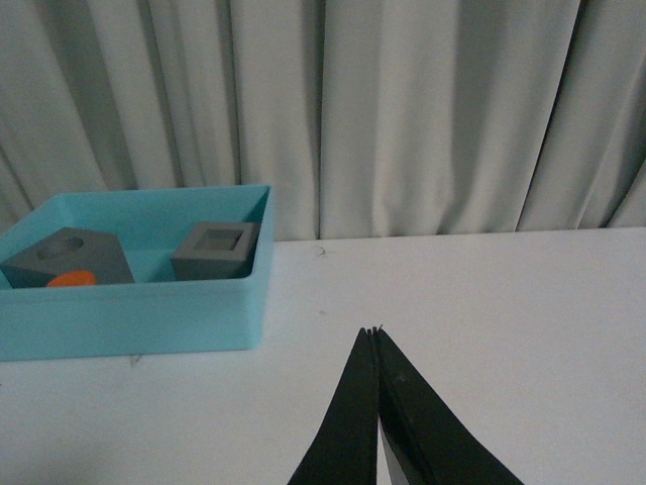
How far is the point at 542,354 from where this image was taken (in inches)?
16.96

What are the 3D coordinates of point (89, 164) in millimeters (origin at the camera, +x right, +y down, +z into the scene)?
(-329, -117, 560)

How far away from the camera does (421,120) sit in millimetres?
548

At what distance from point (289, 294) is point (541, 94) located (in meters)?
0.421

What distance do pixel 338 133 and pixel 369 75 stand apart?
0.272 ft

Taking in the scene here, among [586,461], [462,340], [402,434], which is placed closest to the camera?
[402,434]

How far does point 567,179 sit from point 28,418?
0.730 meters

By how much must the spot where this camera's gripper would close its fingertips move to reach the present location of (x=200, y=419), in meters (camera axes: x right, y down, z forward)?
(-0.122, 0.137, 0.271)

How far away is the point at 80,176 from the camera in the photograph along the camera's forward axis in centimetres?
56.8

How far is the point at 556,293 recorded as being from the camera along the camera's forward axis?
517mm

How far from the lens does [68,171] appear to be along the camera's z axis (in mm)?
561

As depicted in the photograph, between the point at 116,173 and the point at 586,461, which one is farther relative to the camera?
the point at 116,173

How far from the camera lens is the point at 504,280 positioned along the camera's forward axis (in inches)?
21.33

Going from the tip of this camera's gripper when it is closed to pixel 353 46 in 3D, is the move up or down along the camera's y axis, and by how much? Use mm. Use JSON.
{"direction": "up", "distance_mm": 261}

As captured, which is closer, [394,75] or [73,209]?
[394,75]

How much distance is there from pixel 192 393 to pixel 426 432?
0.380 meters

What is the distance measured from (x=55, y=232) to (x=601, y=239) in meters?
0.787

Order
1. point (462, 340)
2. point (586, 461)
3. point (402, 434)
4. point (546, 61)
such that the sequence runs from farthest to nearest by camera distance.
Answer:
point (546, 61), point (462, 340), point (586, 461), point (402, 434)

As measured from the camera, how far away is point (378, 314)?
491 millimetres

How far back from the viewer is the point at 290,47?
1.595 ft

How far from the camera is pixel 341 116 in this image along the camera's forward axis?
1.713ft

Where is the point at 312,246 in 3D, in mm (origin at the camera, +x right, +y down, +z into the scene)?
(-17, -2, 626)

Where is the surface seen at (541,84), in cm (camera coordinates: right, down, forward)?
(28.1, -21.0, 51.4)

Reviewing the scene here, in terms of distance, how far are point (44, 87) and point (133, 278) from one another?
265mm

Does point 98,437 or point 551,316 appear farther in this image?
point 551,316

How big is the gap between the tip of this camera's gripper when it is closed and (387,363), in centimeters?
1.8

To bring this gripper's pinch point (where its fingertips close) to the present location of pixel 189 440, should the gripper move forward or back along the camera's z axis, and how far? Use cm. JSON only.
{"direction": "forward", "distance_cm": 25.3}
